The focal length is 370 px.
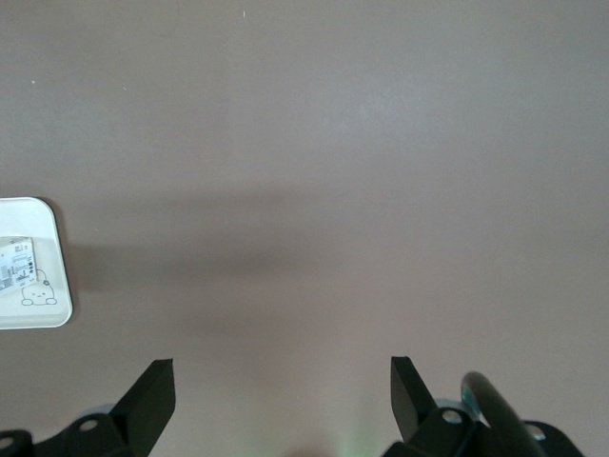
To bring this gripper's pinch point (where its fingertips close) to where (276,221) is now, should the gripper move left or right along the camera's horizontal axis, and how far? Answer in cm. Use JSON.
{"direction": "left", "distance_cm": 3.7}

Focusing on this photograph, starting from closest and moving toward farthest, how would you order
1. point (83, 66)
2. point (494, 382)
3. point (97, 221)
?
1. point (83, 66)
2. point (97, 221)
3. point (494, 382)

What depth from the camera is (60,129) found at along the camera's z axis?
1.815ft

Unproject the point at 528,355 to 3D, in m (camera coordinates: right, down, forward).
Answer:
(0.377, 0.213, 0.620)

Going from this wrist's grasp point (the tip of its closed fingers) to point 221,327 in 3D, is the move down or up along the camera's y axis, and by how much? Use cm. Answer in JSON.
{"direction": "down", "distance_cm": 10.5}

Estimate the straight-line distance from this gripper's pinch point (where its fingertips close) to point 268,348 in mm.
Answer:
487

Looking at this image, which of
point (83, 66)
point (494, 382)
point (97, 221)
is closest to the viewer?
point (83, 66)

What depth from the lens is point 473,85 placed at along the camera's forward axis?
0.528 metres

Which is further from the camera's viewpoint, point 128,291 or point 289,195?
point 128,291

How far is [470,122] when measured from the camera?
54.0cm

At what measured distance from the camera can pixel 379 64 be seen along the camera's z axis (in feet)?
1.723

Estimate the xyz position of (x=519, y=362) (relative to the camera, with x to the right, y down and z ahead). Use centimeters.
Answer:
(36.2, 22.6, 62.3)

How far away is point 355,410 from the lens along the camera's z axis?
2.133ft

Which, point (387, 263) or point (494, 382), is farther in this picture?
point (494, 382)

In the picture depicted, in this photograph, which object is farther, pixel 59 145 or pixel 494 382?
pixel 494 382

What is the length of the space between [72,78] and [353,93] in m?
0.414

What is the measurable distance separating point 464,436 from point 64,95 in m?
0.653

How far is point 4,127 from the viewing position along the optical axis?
55.4 centimetres

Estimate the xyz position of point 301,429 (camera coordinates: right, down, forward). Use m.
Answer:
(-0.010, 0.361, 0.661)

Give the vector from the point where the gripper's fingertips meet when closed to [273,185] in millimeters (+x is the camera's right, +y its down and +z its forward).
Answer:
(-40, -128, 402)

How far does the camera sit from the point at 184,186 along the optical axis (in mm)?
569

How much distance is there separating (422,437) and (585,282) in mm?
649

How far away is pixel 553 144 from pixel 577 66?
4.32 inches

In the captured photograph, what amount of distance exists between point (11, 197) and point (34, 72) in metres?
0.196

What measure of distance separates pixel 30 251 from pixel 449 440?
69.6 centimetres

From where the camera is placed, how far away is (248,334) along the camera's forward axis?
0.621 meters

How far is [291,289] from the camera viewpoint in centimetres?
60.3
